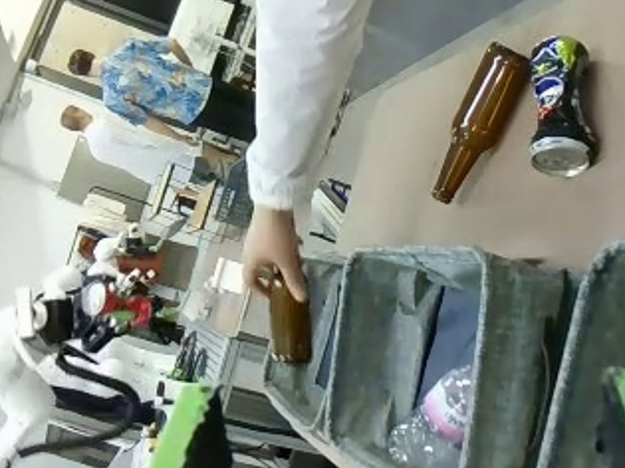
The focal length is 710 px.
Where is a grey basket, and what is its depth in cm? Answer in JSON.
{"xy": [387, 290], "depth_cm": 80.2}
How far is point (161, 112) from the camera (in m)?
4.001
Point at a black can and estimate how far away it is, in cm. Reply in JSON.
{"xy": [564, 143], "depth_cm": 61.9}
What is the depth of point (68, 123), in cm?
497.3
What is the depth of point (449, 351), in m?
0.744
